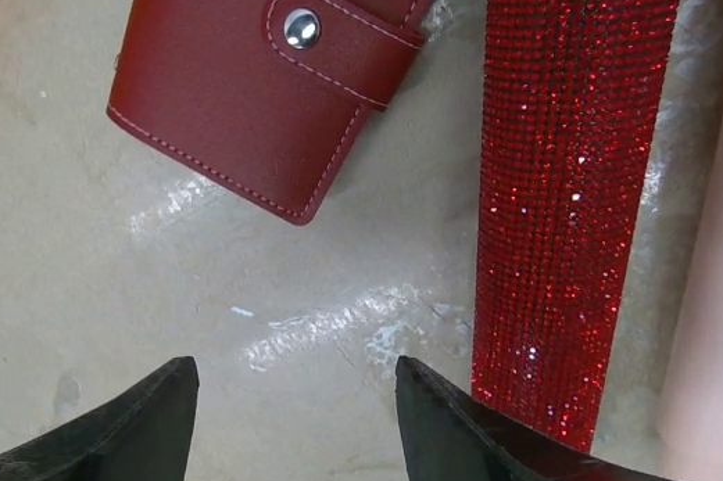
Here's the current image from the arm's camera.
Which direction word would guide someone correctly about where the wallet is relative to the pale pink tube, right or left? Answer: left
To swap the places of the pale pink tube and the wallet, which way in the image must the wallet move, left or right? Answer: right
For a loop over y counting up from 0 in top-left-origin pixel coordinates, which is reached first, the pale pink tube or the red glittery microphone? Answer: the red glittery microphone
